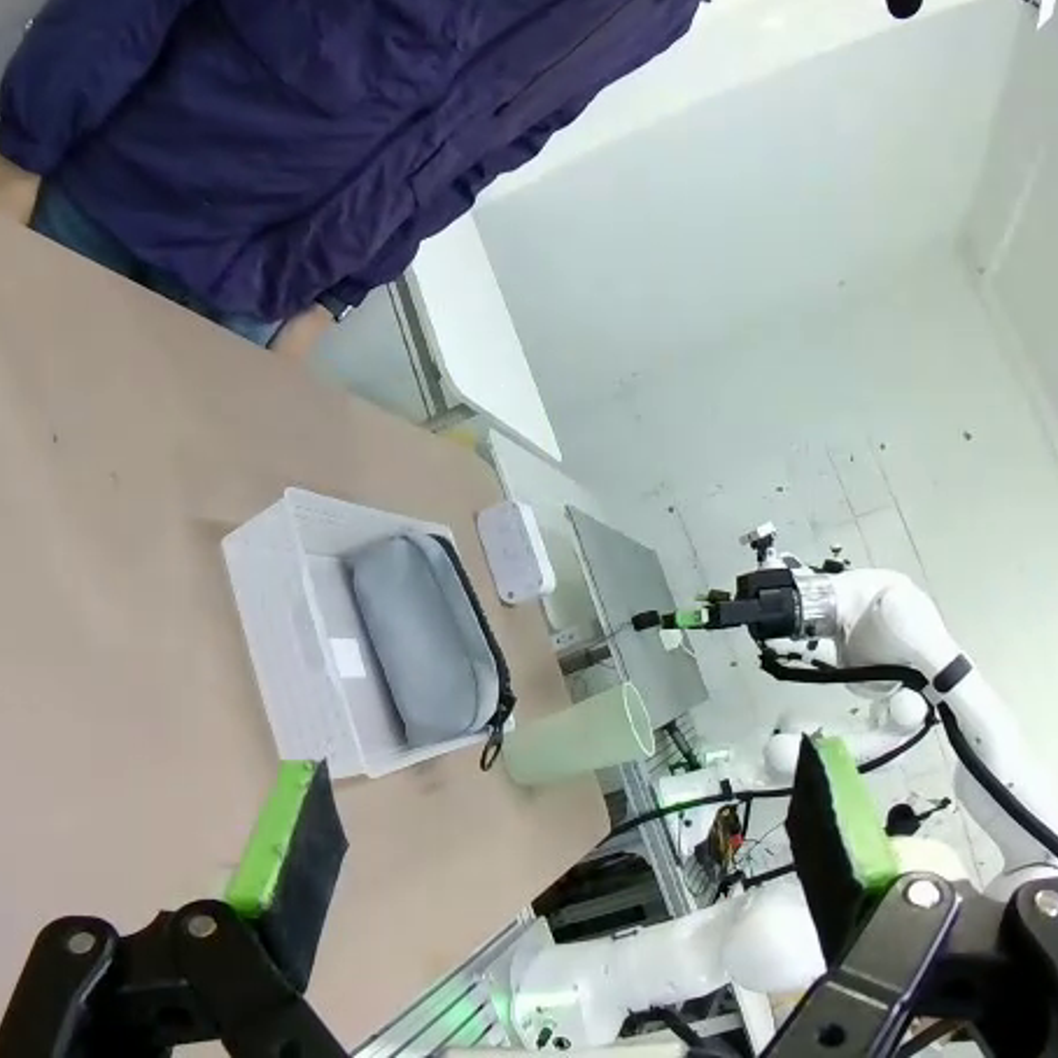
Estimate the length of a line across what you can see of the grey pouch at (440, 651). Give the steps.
Real size: about 10.5 cm
Edges: (382, 674), (491, 632)
Apparent size = sqrt((491 - 382)^2 + (674 - 632)^2) = 117 px
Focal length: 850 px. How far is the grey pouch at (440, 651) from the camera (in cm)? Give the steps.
Depth = focal length * real size / apparent size = 850 * 10.5 / 117 = 76.3 cm
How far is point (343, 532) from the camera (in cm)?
71.0
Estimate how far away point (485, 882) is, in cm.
76.4
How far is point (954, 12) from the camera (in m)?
1.818
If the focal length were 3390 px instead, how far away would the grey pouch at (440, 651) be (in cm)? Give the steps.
Depth = focal length * real size / apparent size = 3390 * 10.5 / 117 = 304.2 cm
